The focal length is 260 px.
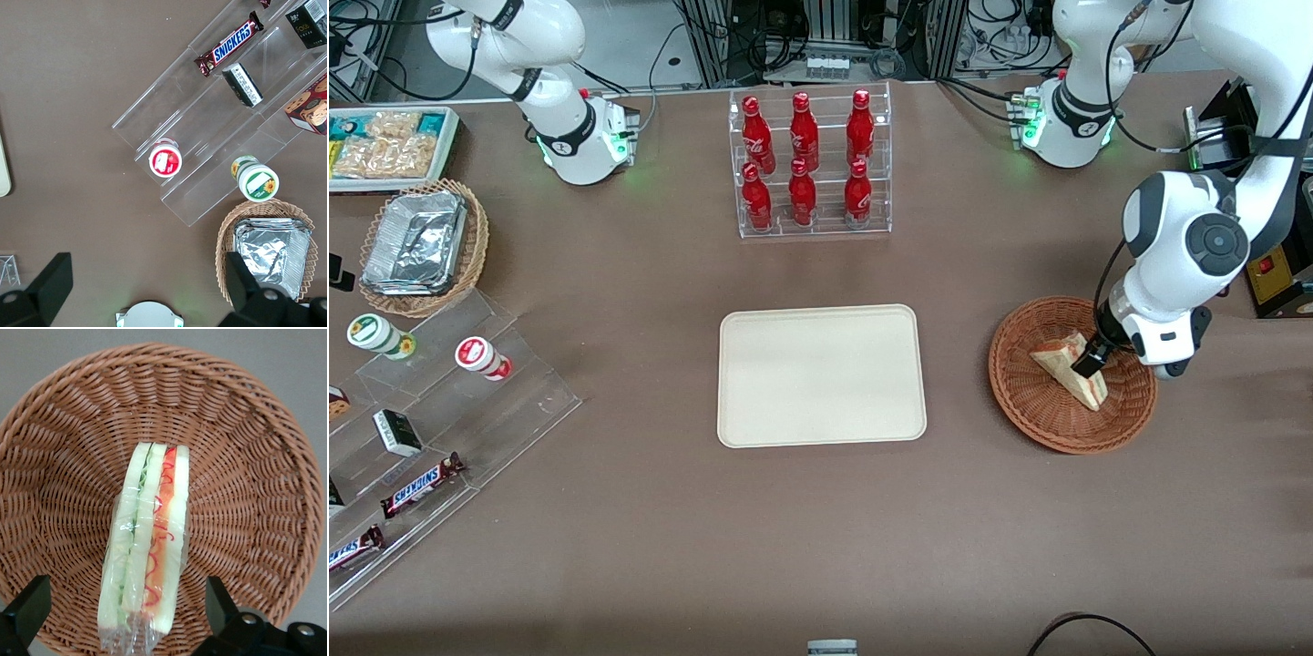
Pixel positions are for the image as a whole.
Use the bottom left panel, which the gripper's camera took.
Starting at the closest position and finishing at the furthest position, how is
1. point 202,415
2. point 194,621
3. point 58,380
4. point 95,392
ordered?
point 58,380
point 95,392
point 202,415
point 194,621

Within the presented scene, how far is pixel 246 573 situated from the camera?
0.272 meters

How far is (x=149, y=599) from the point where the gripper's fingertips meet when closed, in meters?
0.017

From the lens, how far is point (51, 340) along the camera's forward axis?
0.245 metres

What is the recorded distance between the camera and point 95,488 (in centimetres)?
25.4

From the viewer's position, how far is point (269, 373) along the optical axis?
0.859ft

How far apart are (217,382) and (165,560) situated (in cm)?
14.1

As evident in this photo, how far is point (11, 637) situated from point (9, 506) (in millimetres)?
171

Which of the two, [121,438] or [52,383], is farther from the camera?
[121,438]

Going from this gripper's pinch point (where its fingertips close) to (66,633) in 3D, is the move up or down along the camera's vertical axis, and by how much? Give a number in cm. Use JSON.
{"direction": "down", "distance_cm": 8.3}

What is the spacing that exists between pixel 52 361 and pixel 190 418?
142 mm

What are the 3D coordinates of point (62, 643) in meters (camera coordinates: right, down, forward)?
(-0.096, 0.143, 0.241)

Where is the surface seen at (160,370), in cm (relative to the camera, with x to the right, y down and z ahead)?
(-0.3, -9.5, 20.8)

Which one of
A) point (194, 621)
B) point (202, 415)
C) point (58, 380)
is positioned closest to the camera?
point (58, 380)

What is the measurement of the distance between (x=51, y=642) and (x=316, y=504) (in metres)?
0.264

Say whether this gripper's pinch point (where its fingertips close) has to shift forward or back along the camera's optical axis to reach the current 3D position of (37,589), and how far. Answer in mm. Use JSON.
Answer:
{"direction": "back", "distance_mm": 35}

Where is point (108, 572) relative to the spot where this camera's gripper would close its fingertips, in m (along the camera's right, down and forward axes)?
(-0.015, -0.003, 0.007)

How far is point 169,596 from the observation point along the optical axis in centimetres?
16.5

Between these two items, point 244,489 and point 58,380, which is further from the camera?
point 244,489

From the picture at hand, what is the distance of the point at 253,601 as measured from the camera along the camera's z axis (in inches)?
10.05

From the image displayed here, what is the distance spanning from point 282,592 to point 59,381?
0.847 feet

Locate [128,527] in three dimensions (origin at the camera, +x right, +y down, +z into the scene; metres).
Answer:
(-0.025, 0.024, 0.185)

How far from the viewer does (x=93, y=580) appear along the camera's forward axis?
0.886 ft

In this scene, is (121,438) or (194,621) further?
(194,621)

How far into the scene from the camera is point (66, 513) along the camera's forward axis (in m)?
0.258

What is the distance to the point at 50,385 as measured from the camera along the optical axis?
19.9 cm

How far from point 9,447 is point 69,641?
7.36 inches
